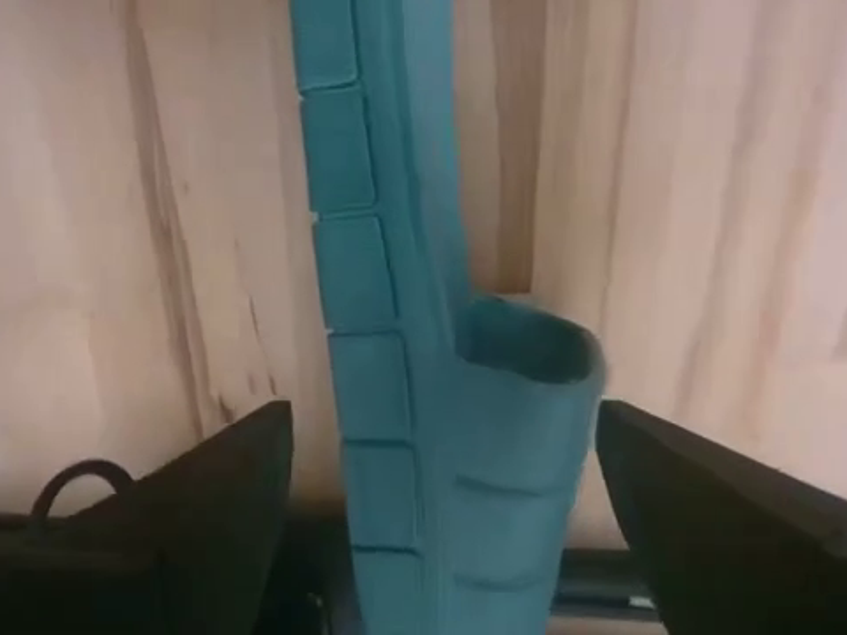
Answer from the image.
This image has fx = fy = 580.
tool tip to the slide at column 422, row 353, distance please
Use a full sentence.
Right now, the slide at column 422, row 353 is 2.5 centimetres from the gripper tips.
